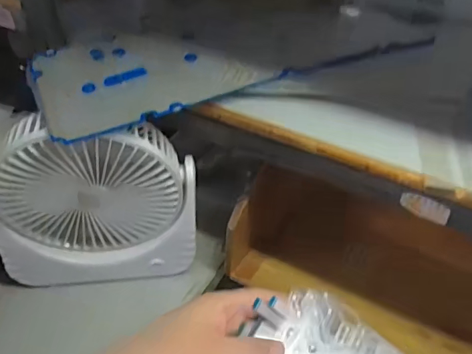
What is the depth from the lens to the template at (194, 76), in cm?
40.4
